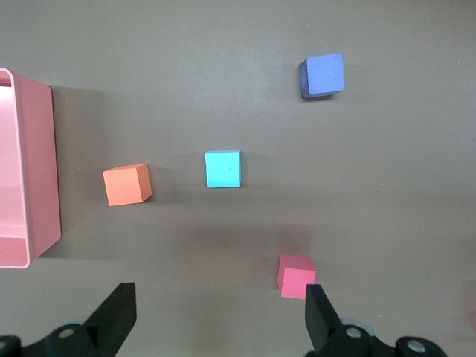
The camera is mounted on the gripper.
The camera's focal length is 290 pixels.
Dragging the cube seen at (128,182) to the left in the image: toward the centre or away from the centre? Answer: away from the centre
If a scanner moves across this frame left to right, which of the blue block seen at (321,72) or the cube seen at (128,182) gets scanned earlier? Answer: the cube
